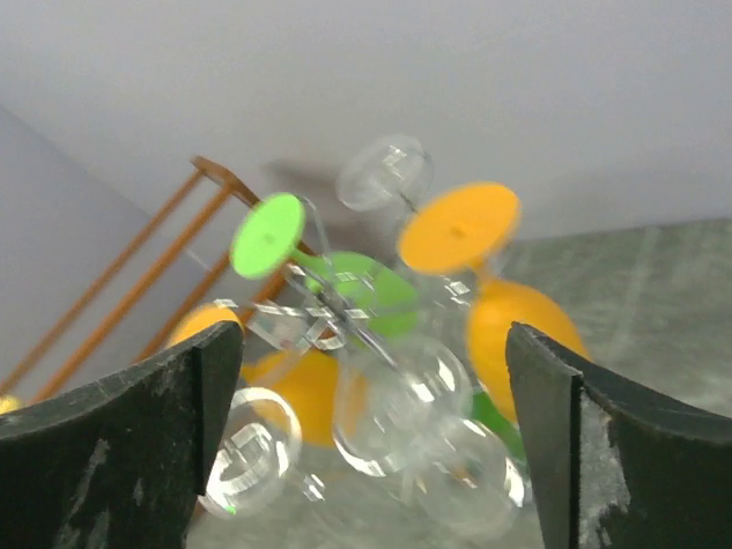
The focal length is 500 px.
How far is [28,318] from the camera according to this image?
2.478 feet

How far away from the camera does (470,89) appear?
20.33 inches

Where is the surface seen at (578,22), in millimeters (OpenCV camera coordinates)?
(187, -221, 426)

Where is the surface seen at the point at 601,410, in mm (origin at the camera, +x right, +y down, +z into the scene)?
(39, 23, 81)

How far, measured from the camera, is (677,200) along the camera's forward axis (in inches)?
22.12

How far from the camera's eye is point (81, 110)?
71.3 cm

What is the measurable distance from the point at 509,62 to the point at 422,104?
0.107m

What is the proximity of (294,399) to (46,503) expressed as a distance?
34.7 cm

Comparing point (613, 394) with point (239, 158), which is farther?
point (239, 158)

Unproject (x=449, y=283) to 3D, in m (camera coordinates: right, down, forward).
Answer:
(0.046, 0.005, 0.274)

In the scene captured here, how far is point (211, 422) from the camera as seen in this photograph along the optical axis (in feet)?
0.422

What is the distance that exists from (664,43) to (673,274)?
26.0cm

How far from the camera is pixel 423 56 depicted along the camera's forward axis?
49.9 cm

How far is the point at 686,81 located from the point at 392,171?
1.007 ft

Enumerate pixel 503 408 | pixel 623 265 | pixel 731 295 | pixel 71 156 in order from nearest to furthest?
pixel 503 408 < pixel 731 295 < pixel 623 265 < pixel 71 156

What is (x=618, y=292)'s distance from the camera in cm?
57.7

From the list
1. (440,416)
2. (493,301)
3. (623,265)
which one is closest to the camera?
(440,416)

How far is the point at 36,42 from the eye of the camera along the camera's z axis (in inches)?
24.57

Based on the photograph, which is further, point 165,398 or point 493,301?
point 493,301

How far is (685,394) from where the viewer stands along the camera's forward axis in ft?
1.583

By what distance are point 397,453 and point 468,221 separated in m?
0.135

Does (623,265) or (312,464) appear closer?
(623,265)

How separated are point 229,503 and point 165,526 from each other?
18.9cm
